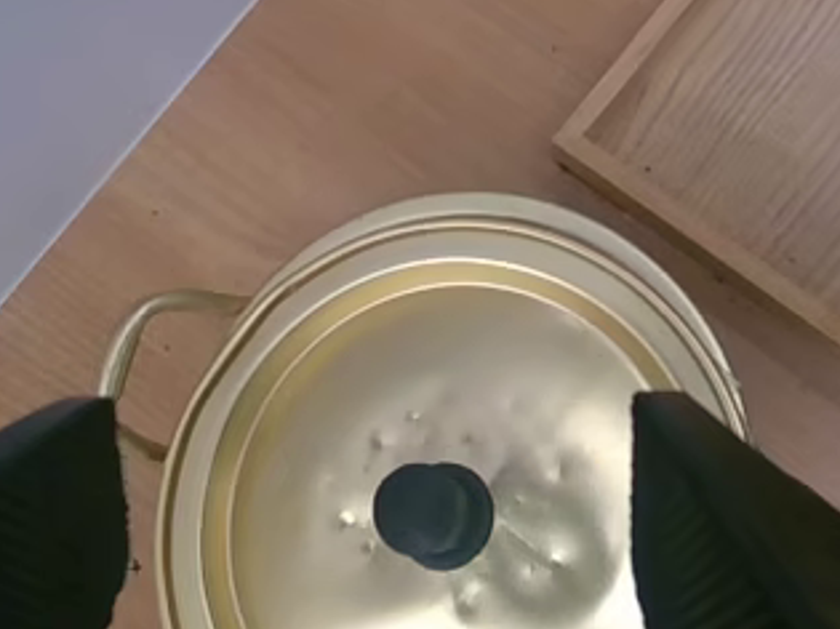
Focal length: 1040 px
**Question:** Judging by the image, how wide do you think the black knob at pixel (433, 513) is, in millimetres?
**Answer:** 32 mm

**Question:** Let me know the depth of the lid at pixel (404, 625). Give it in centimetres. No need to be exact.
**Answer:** 28 cm

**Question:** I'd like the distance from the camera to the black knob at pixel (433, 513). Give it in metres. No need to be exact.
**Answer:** 0.26 m

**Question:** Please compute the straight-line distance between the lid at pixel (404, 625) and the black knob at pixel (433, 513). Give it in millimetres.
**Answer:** 43 mm

